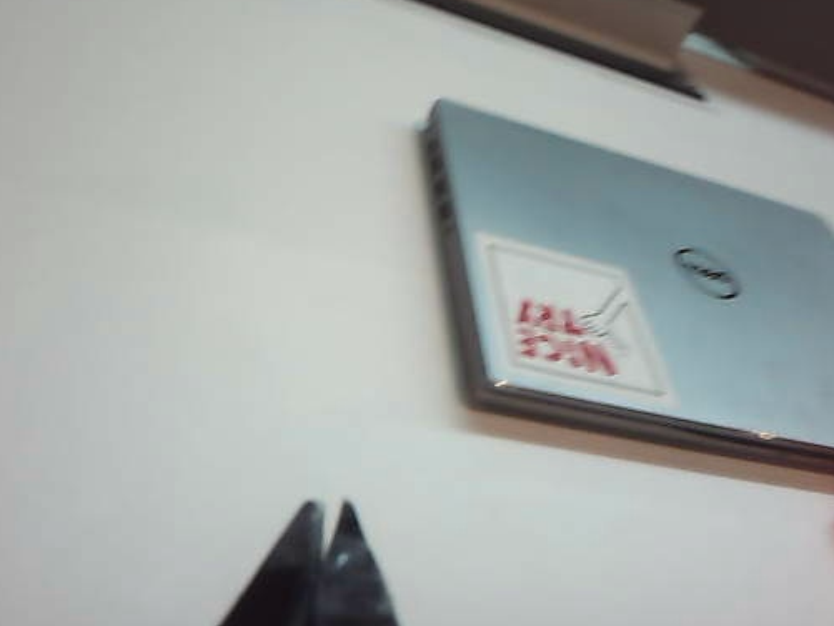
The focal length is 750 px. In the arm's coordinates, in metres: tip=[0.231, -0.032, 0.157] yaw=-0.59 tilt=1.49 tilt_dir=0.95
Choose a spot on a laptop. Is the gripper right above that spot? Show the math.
Laptop: at (638, 298)
Going straight down, the gripper lands: below the picture
Gap right in the picture ≈ 0.181 m
Gap up in the picture ≈ 0.255 m
Picture right, in the arm's axes = (cos(yaw), sin(yaw)) = (cos(-0.59), sin(-0.59)) = (0.831, -0.556)
Picture up, in the arm's axes = (-sin(yaw), cos(yaw)) = (0.556, 0.831)
Move = gap right × picture right + gap up × picture up = 0.181 × (0.831, -0.556) + 0.255 × (0.556, 0.831) = (0.292, 0.111) m
Goal = tip + move = (0.231, -0.032) + (0.292, 0.111) = (0.523, 0.079) m
Length of the move = √(0.292² + 0.111²) = 0.312 m
Lined up (within 0.02 m)? 0.312 ≥ 0.02, so no
